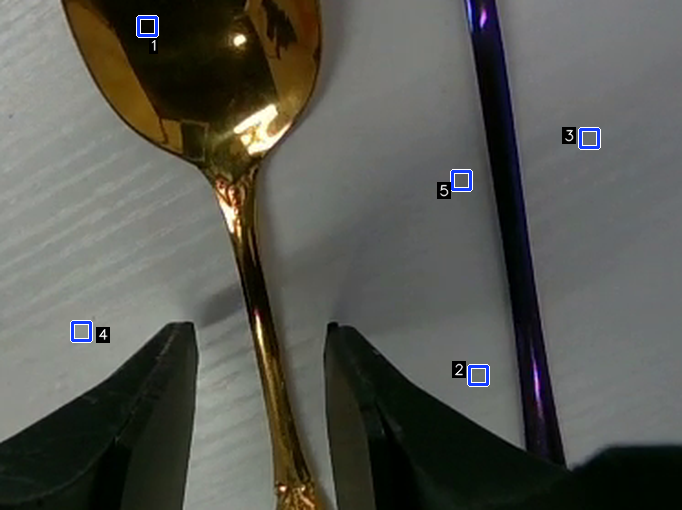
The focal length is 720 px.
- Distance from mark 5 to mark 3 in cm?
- 2.4 centimeters
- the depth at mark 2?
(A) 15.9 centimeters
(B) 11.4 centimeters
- (A)
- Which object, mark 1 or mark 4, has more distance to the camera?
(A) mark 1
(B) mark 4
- (B)
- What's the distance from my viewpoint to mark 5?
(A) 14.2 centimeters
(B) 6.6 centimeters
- (A)
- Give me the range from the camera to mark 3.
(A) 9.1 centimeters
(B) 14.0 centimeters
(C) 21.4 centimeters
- (B)
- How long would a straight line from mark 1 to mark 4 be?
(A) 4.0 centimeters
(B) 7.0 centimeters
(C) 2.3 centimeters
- (B)
